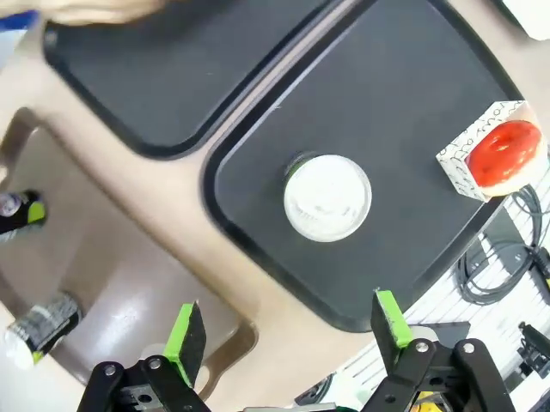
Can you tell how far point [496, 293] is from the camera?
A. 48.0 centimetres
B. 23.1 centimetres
A. 48.0 centimetres

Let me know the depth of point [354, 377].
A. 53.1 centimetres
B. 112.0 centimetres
A. 53.1 centimetres

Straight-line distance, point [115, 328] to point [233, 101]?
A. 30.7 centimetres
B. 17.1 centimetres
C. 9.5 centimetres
A. 30.7 centimetres

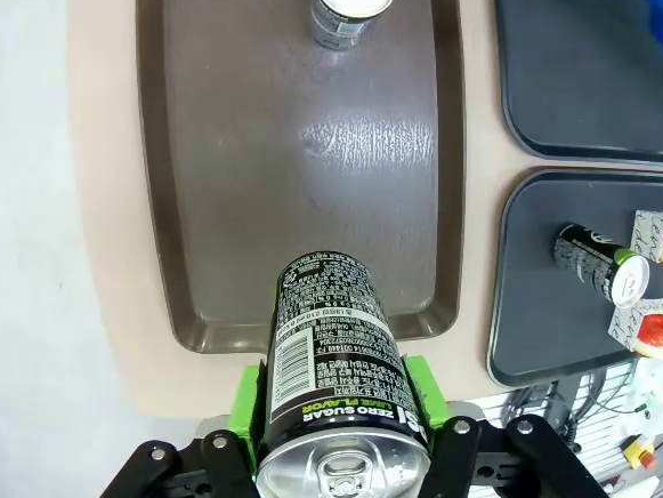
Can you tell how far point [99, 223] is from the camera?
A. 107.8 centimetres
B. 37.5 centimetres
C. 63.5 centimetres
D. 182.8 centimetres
B. 37.5 centimetres

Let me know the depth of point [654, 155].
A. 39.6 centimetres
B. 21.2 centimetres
A. 39.6 centimetres

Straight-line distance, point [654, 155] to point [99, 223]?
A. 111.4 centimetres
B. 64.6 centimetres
B. 64.6 centimetres

